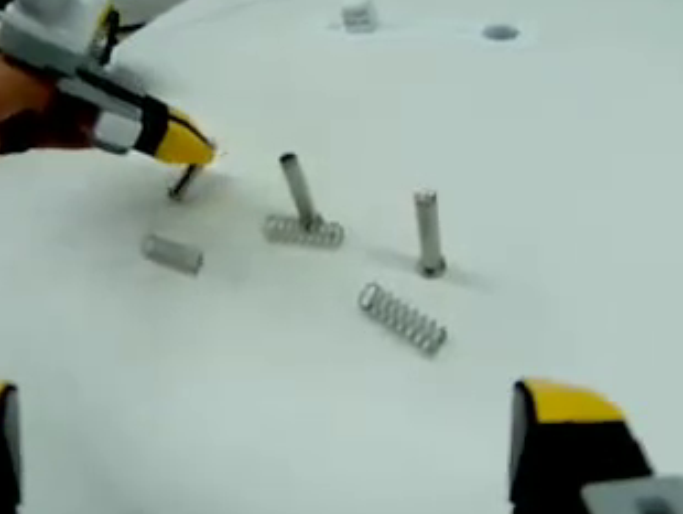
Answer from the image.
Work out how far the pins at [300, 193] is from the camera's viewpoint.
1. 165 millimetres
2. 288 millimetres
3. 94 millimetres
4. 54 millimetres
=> 2.
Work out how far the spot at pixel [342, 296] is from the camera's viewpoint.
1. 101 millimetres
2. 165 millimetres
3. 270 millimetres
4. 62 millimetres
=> 3.
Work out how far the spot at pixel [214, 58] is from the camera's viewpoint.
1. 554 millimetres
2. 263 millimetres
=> 1.
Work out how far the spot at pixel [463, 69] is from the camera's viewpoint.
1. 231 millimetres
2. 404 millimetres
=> 2.
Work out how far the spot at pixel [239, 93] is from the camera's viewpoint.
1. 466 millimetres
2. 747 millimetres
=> 1.
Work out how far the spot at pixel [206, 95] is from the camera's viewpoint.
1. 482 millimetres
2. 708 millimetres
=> 1.
